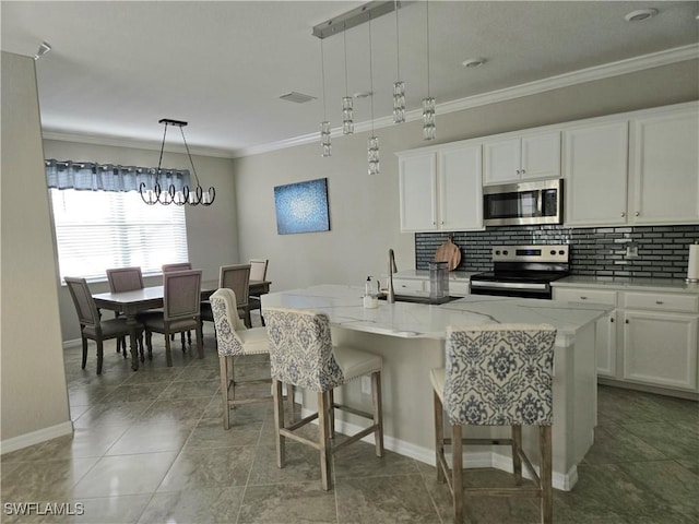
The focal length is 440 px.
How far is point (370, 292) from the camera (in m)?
2.762
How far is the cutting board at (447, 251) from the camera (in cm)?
486.3
